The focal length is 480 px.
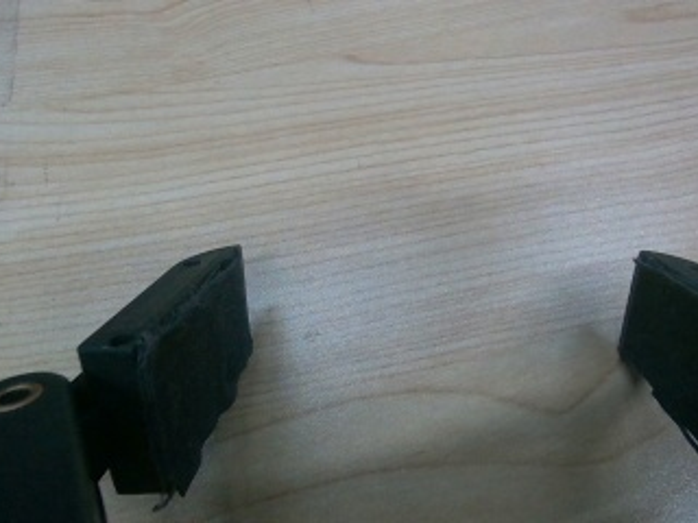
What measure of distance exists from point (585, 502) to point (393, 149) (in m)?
0.11

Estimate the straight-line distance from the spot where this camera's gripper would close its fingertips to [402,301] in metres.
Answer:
0.01

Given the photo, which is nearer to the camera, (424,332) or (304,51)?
(424,332)

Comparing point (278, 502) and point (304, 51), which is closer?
point (278, 502)

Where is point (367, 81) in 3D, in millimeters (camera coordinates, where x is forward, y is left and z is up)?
(153, -6, 58)

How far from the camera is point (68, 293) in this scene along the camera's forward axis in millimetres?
129

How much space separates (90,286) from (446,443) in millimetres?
99

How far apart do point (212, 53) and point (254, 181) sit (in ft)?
0.17

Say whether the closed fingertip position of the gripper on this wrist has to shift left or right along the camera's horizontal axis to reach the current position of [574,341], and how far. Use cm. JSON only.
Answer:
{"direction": "right", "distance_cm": 3.9}

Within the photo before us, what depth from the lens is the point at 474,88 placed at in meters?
0.15

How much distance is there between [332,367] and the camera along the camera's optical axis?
0.393ft

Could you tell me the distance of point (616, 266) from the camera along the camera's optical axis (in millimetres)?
126

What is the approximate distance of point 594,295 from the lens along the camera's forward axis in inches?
4.78

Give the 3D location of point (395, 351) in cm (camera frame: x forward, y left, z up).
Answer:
(12.0, -1.2, -2.3)

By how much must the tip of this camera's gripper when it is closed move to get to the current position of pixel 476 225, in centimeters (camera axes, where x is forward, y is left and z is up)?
(2.0, -1.6, 1.8)

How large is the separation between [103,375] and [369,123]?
0.11 meters

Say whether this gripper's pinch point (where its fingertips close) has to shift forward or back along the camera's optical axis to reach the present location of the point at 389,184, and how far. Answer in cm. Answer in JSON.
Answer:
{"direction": "forward", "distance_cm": 2.6}

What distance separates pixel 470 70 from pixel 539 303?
8.1cm

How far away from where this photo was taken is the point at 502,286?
0.12 meters

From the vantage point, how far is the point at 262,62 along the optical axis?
15.8 cm

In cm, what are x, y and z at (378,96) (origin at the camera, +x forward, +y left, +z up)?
(15.0, -1.0, 5.2)

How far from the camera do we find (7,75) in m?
0.16

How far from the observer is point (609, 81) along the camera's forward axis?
5.85 inches

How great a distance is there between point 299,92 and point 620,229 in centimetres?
10.6

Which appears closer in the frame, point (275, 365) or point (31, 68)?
point (275, 365)
